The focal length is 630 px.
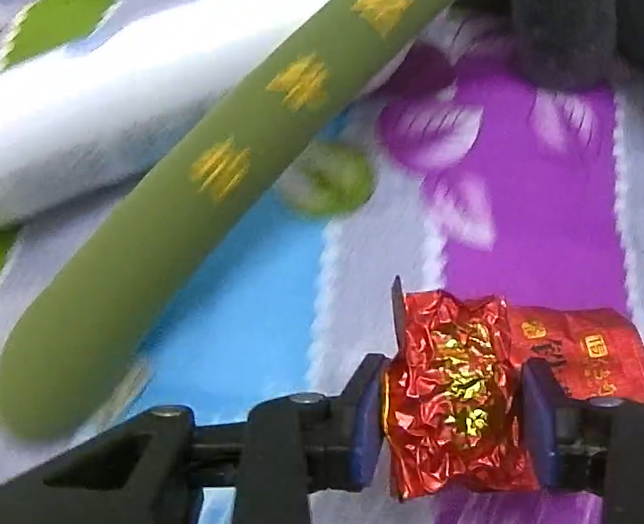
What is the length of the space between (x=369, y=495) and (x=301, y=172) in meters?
0.123

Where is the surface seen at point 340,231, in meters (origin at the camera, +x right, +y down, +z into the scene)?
(0.007, -0.011, 0.234)

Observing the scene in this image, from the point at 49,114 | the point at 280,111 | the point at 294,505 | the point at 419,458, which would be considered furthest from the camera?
the point at 49,114

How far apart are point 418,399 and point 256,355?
8.8 centimetres

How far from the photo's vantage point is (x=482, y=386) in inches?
5.41

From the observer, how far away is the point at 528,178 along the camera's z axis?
244 mm

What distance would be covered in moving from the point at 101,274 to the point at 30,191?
0.212 ft

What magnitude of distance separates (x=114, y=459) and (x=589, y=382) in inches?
4.66

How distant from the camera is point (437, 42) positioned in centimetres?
27.4

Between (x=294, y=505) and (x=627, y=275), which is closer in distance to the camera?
(x=294, y=505)

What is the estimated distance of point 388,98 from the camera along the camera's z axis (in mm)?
258

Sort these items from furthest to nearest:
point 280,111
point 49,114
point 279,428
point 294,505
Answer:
point 49,114 → point 280,111 → point 279,428 → point 294,505

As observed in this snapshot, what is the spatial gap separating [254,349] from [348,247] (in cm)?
5.1

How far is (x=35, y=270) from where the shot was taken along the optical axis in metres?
0.239

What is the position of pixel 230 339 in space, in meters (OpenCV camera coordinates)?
(-0.032, 0.027, 0.217)

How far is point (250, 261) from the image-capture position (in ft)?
0.752

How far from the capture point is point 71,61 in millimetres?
217

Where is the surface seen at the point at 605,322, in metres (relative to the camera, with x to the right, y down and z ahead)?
(0.082, 0.018, 0.168)

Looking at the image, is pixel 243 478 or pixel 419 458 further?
pixel 419 458

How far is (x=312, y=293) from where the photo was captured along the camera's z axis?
22.4 centimetres

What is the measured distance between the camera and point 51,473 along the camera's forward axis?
0.080 m

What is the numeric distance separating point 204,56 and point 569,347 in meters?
0.157

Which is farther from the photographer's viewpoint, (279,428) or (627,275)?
(627,275)
